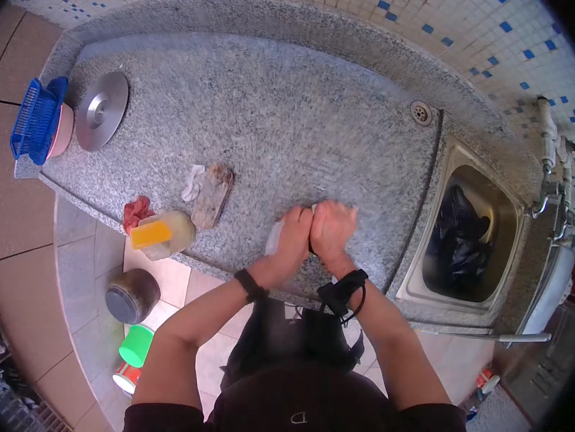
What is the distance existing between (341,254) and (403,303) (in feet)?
0.949

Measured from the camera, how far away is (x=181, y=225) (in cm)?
41.0

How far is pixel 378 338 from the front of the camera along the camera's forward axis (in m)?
0.311

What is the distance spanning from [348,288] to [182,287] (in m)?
1.396

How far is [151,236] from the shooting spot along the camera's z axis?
1.176 ft

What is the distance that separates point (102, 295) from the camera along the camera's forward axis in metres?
1.164

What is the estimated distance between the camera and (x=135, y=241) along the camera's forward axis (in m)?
0.349

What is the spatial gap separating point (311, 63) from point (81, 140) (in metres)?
0.739

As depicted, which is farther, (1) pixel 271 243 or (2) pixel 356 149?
(2) pixel 356 149

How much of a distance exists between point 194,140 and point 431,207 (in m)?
0.588

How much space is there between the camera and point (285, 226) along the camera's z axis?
40.9cm

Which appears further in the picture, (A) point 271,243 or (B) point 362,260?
(B) point 362,260

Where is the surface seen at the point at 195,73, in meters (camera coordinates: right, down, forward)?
(-0.224, -0.356, 0.432)

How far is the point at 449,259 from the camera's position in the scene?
2.034ft

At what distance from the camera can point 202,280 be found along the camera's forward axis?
4.797 feet

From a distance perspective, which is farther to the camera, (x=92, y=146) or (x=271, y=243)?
(x=92, y=146)

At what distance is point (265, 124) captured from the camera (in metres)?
0.448

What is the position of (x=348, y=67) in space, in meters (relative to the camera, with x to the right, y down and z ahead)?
(0.151, -0.352, 0.429)

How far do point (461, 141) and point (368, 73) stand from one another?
331 millimetres

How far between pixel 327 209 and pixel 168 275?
1.364 metres

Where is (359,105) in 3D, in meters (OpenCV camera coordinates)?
(0.169, -0.252, 0.446)
